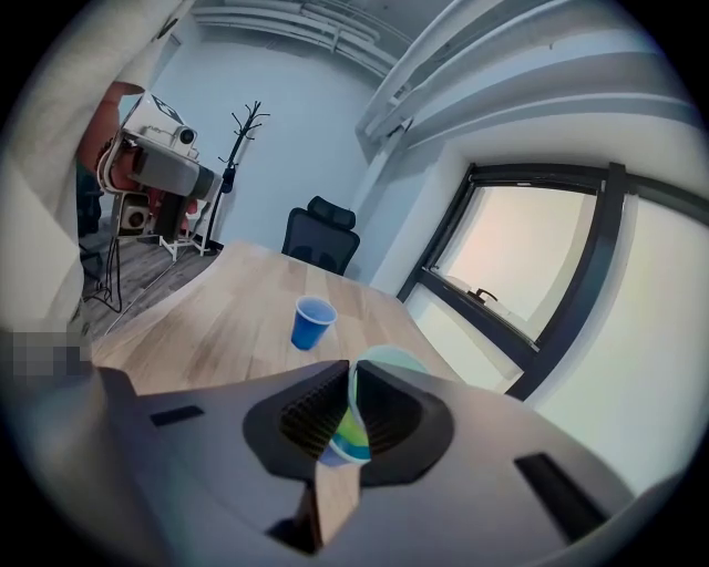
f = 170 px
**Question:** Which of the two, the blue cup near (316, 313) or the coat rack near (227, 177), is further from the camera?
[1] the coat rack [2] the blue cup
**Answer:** 1

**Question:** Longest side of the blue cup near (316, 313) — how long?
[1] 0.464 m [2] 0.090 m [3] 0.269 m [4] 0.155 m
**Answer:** 2

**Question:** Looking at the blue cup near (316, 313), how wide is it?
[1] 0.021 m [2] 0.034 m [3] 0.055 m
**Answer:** 3

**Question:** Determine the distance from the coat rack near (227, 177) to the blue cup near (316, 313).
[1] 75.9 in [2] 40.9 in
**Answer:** 1

